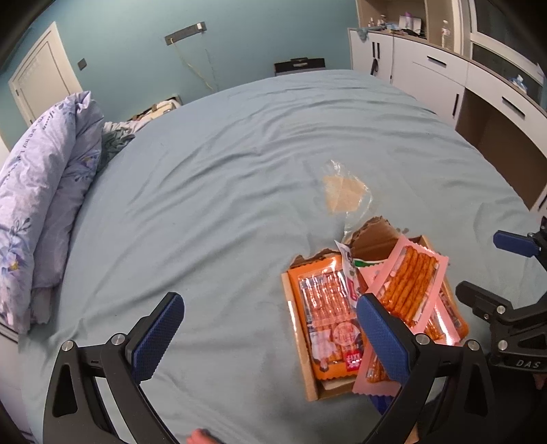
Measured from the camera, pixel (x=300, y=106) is 53 cm away.
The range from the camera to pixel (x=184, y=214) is 36 cm.
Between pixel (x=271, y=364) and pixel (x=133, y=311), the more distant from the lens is pixel (x=133, y=311).
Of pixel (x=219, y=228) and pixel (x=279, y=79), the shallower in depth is pixel (x=219, y=228).
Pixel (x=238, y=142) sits 47 cm from the camera.
